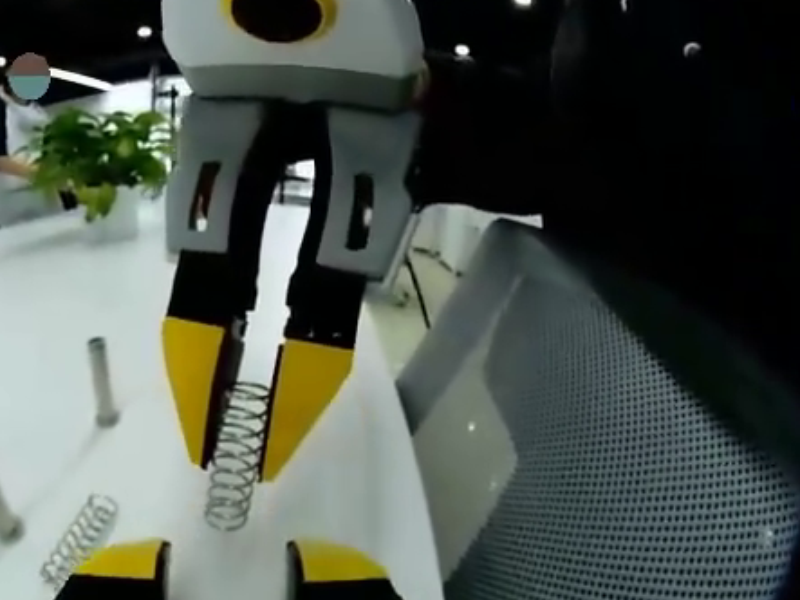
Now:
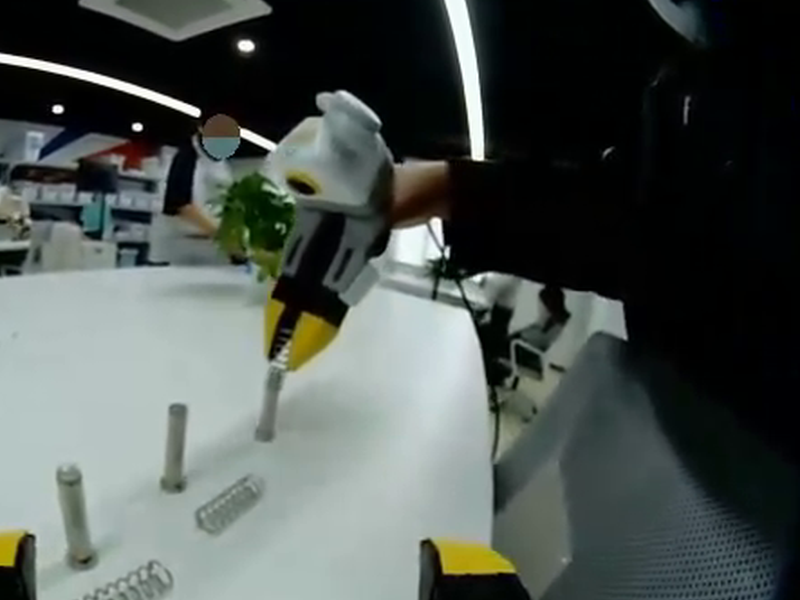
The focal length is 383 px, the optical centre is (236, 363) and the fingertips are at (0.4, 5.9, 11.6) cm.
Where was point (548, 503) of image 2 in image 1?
[477, 410]
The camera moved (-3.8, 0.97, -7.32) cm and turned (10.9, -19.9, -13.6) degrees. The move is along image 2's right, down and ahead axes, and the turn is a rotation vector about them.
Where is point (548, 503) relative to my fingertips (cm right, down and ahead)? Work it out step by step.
In image 1: (477, 410)
Lens distortion: too large to triangulate
Depth by eye ≈ 21.3 cm
Right of the camera ≈ 24.7 cm
Down from the camera ≈ 11.1 cm
Offset = (right, down, depth) - fingertips = (24.7, 11.1, 21.3) - (0.4, 5.9, 11.6) = (24.3, 5.2, 9.7) cm
Is that point where the fingertips would close? no
